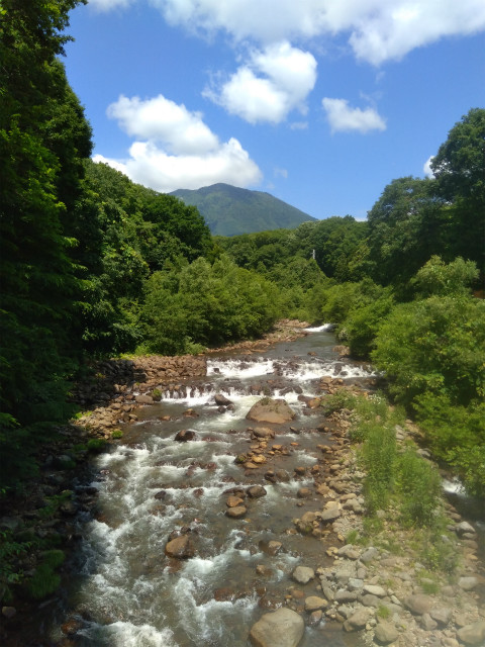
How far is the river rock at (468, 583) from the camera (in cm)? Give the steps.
Endpoints: (457, 583), (478, 583)
Physical size ~ 38.5 cm
Size in pixels = 478 - 457 = 21 px
Focal length ~ 370 px
Depth = focal length * physical size / size in pixels = 370 * 38.5 / 21 = 678.3 cm
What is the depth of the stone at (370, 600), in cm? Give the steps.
Endpoints: (358, 598), (380, 602)
Physical size ~ 40.0 cm
Size in pixels = sqrt((380 - 358)**2 + (602 - 598)**2) = 22 px
Depth = focal length * physical size / size in pixels = 370 * 40.0 / 22 = 672.7 cm
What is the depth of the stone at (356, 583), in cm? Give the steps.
Endpoints: (347, 584), (363, 584)
Physical size ~ 31.4 cm
Size in pixels = 363 - 347 = 16 px
Depth = focal length * physical size / size in pixels = 370 * 31.4 / 16 = 726.1 cm
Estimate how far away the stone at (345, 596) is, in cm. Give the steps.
Endpoints: (334, 597), (356, 595)
Physical size ~ 41.4 cm
Size in pixels = sqrt((356 - 334)**2 + (597 - 595)**2) = 22 px
Depth = focal length * physical size / size in pixels = 370 * 41.4 / 22 = 696.3 cm
